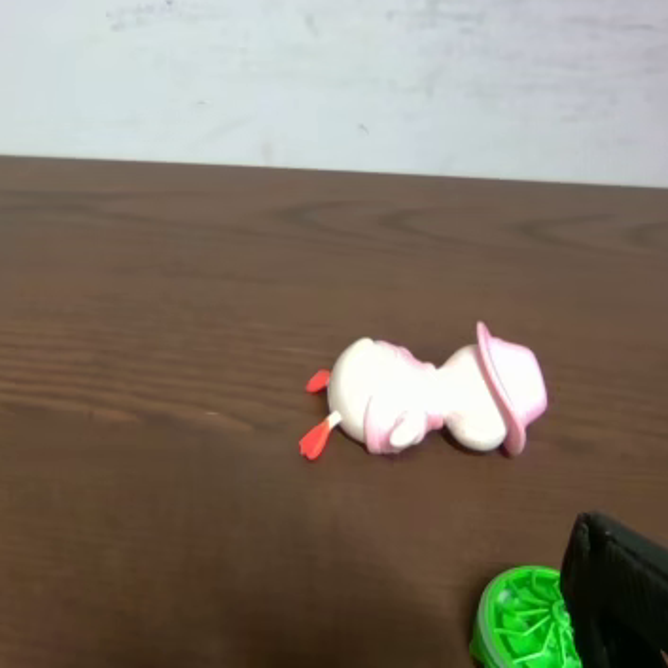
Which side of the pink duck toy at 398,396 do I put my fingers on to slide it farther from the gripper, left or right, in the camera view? Left
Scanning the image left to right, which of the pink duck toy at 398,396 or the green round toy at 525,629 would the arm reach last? The green round toy
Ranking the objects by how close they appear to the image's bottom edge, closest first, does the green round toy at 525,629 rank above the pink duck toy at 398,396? Yes
